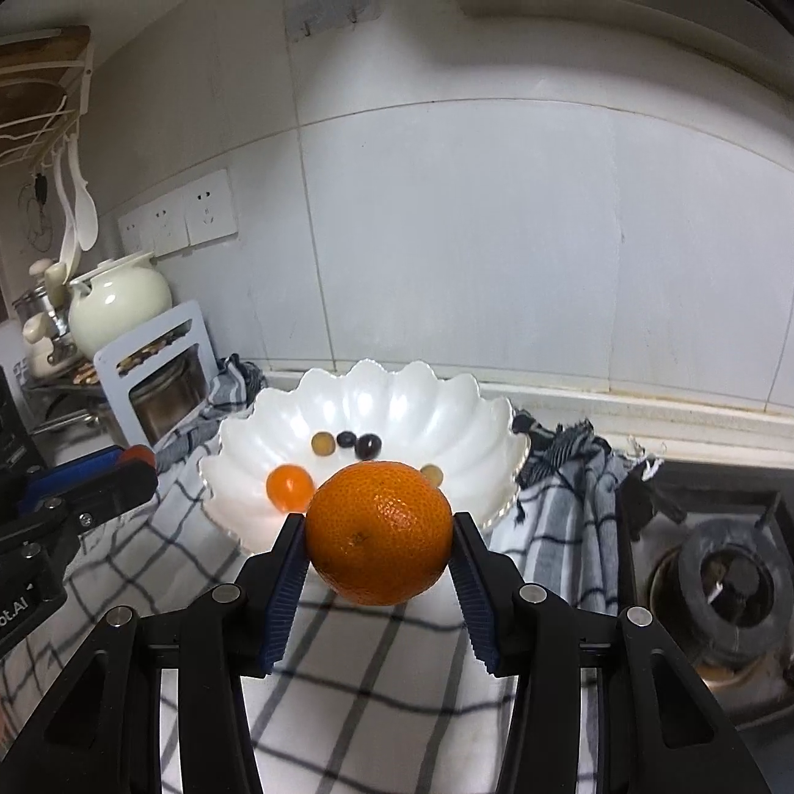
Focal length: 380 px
### Teleop here, how wide is the large orange so I can set the jaws?
[A] 4 cm
[B] 8 cm
[A] 4 cm

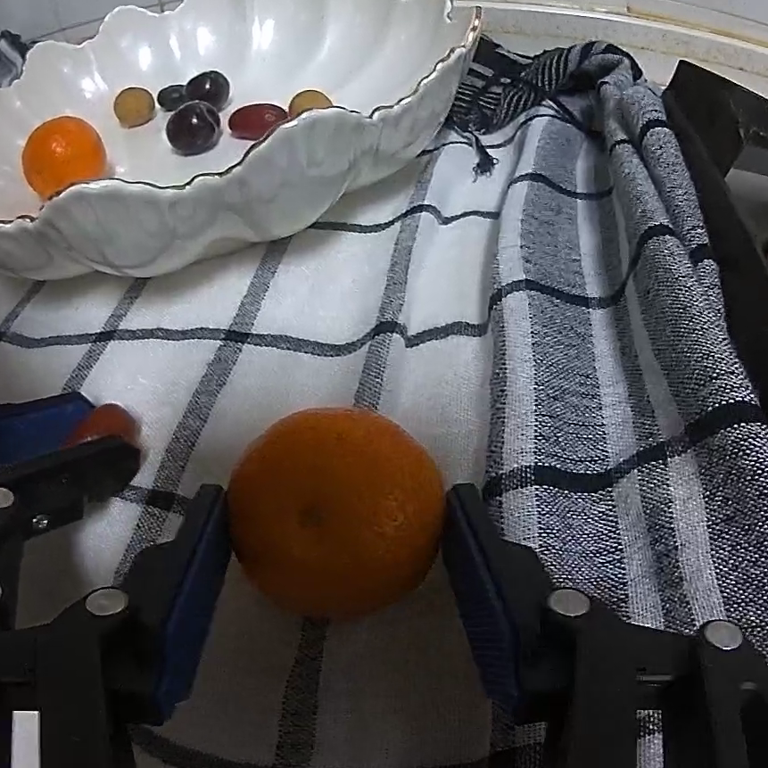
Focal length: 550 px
### Teleop here, how wide is the orange fruit located at (335, 498) so I can set the jaws?
[A] 3 cm
[B] 2 cm
[C] 4 cm
[D] 7 cm
[C] 4 cm

